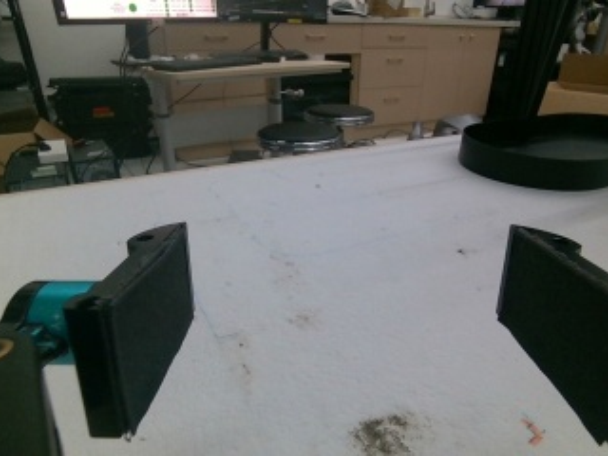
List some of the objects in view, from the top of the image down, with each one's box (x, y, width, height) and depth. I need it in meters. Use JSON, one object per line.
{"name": "wooden drawer cabinet", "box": [163, 23, 97, 32], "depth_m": 2.276}
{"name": "wooden drawer cabinet", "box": [274, 25, 87, 30], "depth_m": 2.233}
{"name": "wooden drawer cabinet", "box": [363, 25, 66, 24], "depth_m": 2.412}
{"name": "wooden drawer cabinet", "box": [359, 49, 67, 40], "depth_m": 2.502}
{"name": "black keyboard", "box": [215, 49, 93, 14], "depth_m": 1.808}
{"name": "black keyboard", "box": [148, 55, 114, 17], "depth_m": 1.598}
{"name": "standing desk", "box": [144, 61, 206, 110], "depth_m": 1.896}
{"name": "wooden drawer cabinet", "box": [359, 87, 63, 38], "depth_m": 2.665}
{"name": "round black stool", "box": [304, 104, 70, 31], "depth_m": 1.716}
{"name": "round black stool", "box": [256, 122, 86, 34], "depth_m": 1.473}

